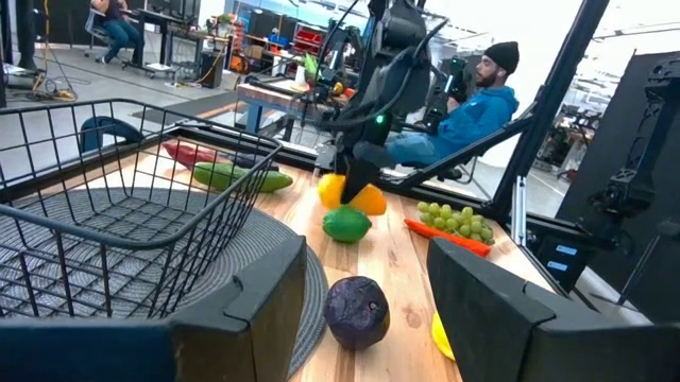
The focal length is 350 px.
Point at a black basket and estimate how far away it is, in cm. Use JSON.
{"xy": [142, 243], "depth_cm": 17.7}
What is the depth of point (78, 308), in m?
0.277
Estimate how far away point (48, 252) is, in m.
0.326
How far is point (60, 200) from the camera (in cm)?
40.7
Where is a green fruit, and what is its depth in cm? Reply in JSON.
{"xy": [345, 224], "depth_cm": 48.1}
